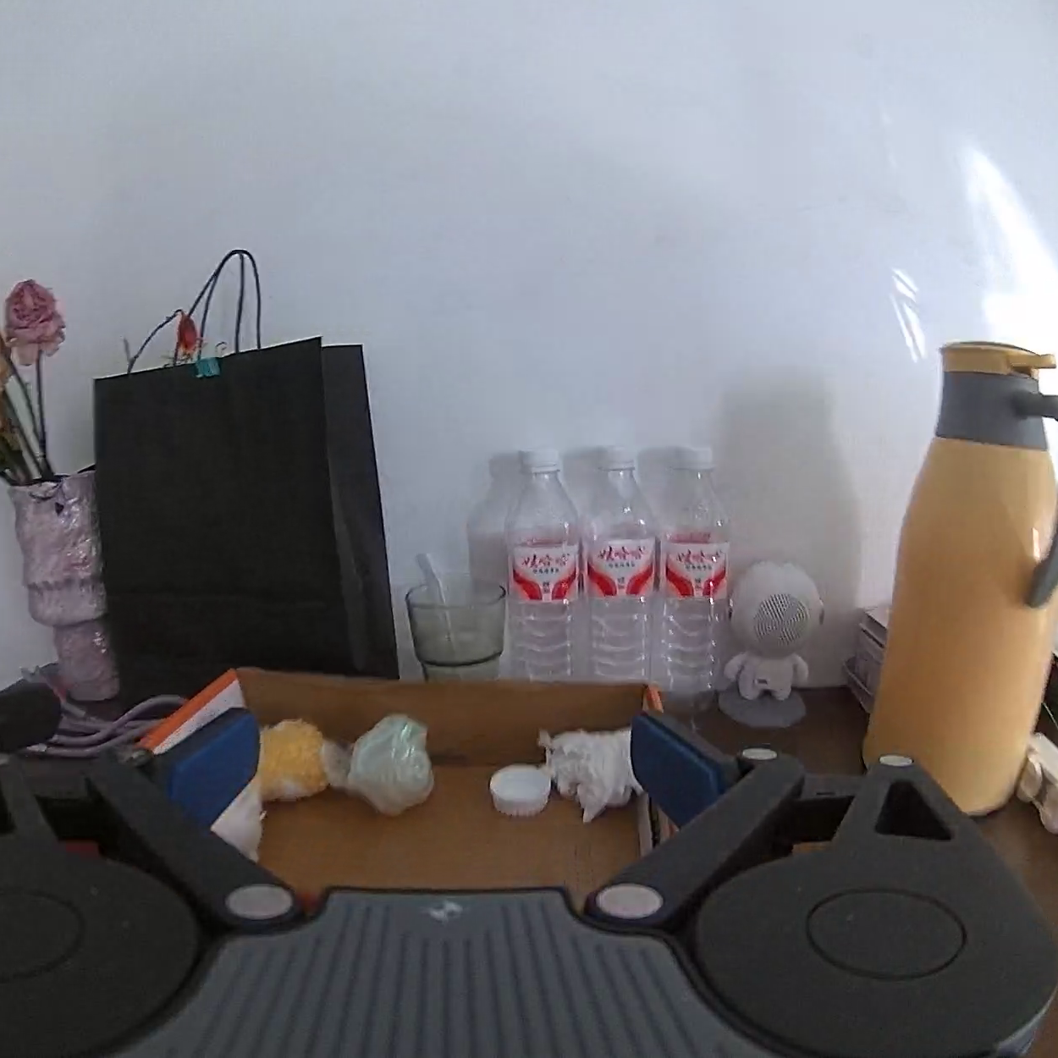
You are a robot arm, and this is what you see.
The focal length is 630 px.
Prompt: If the arm is centered on the plush at x=292, y=758 and needs to be centered on the yellow jug at x=979, y=600, does it move right or left in the camera view?
Response: Right.

Prompt: A gripper sweeps horizontally across the image from the left edge to the right edge. Which does it pass first, the white bottle cap at x=518, y=792 or the yellow jug at x=979, y=600?
Response: The white bottle cap.

Prompt: Suppose the white bottle cap at x=518, y=792 leans over sideways onto the plush at x=292, y=758. Which side of the white bottle cap at x=518, y=792 should be propped, left or right, camera's view?
Response: Left.

Prompt: Panning which way, right or left, would bring the white figurine at x=775, y=626 through the centre of the view before it exits?
Response: Right.

